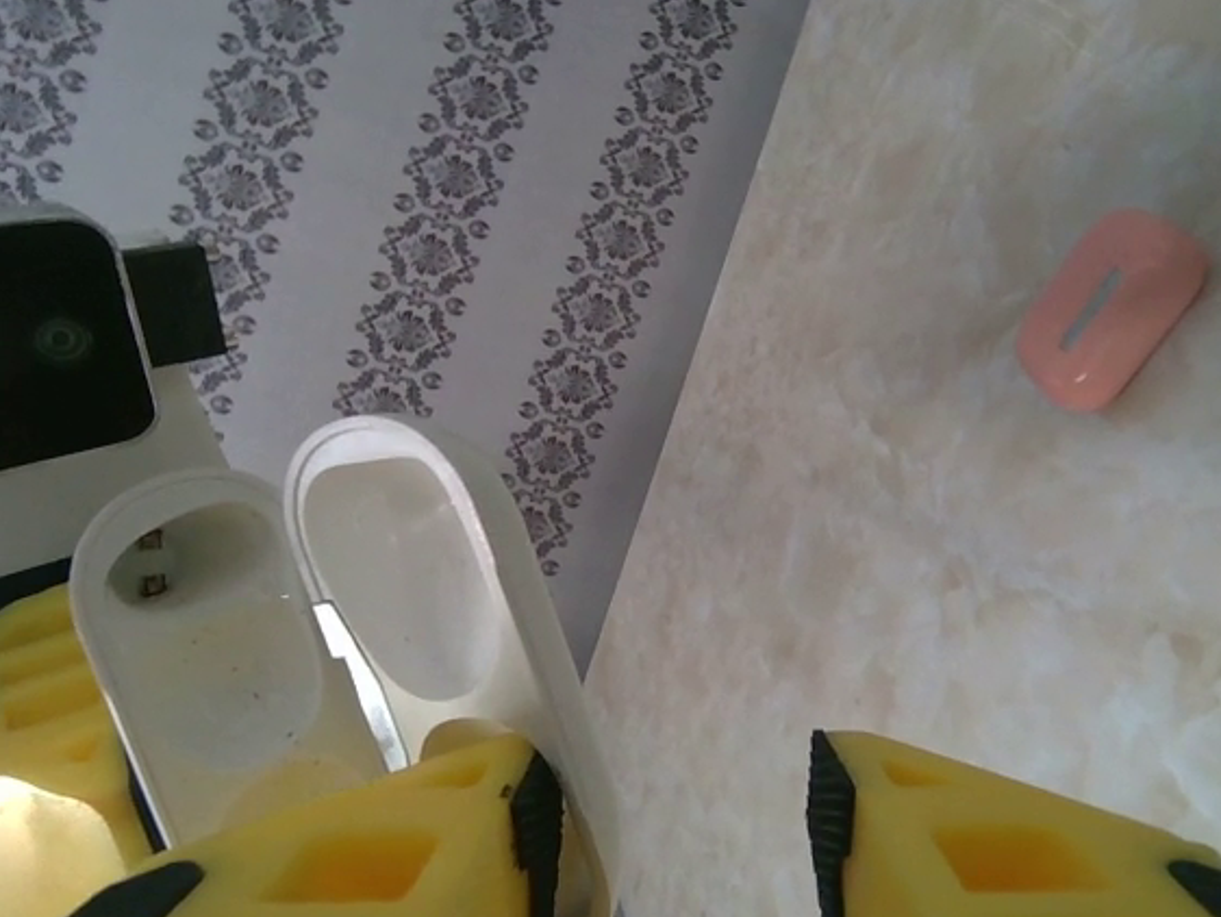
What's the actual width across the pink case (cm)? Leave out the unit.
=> 3.9
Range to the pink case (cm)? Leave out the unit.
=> 24.5
